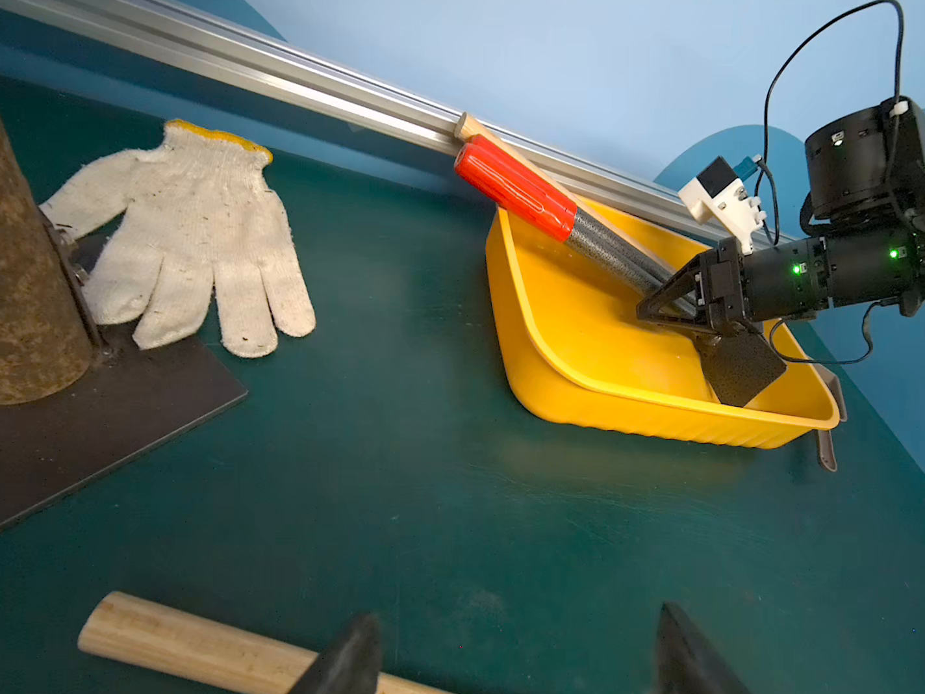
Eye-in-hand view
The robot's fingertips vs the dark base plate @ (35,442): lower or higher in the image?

lower

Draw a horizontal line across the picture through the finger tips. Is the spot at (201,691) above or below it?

below

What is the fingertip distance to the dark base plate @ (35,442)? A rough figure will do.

about 244 mm

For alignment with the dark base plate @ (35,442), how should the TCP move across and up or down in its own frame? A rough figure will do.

left: 220 mm; down: 30 mm

